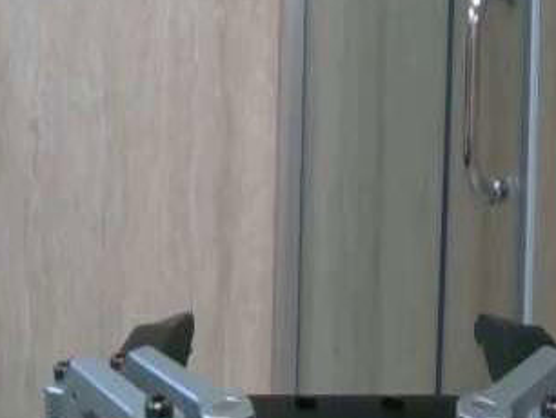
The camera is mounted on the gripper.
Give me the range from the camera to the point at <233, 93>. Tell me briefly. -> Roughly 90.6 centimeters.
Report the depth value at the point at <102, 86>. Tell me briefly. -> It's about 84.3 centimeters away.
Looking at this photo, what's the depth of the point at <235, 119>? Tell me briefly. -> It's roughly 91.1 centimeters from the lens.
